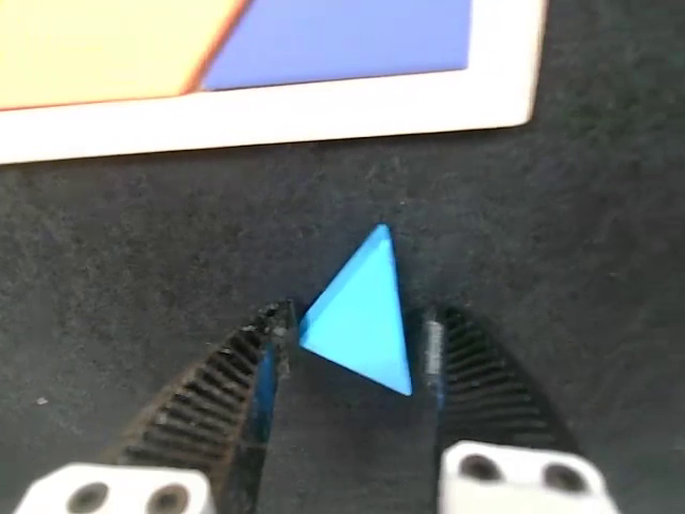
Q: How far into the scene is the small blue triangle at (365,315), counting from the camera?
A: 11.3 cm
Q: If I'm looking through this camera, how far away is the spot at pixel (95,174)?
A: 11.0 cm
Q: How far do you reckon the spot at pixel (532,432) is from the small blue triangle at (365,315)?
A: 4.2 cm
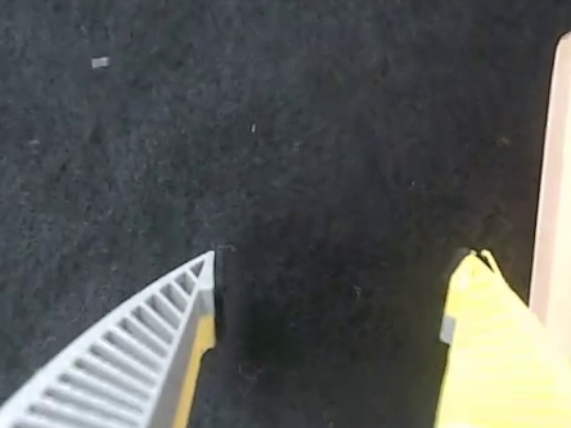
Q: How far into the scene is the spot at pixel (63,228), counting from the camera?
A: 13.8 cm
Q: If I'm looking through this camera, how far away is the spot at pixel (341,79)?
A: 14.5 cm
Q: How far do you reckon the spot at pixel (63,228) is from the spot at pixel (341,79)?
A: 7.7 cm
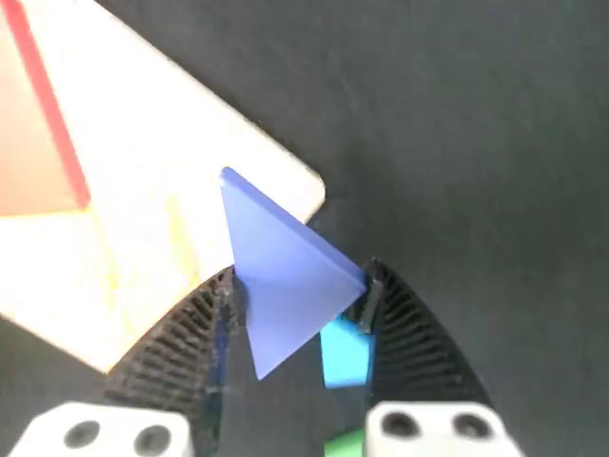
Q: How far into the scene is the spot at pixel (479,305), counting from the camera?
A: 18.0 cm
Q: If I'm looking through this camera, how far away is the purple triangle at (277,251)?
A: 11.5 cm
Q: How far do you reckon the spot at pixel (45,255) is from the purple triangle at (277,251)?
A: 10.8 cm
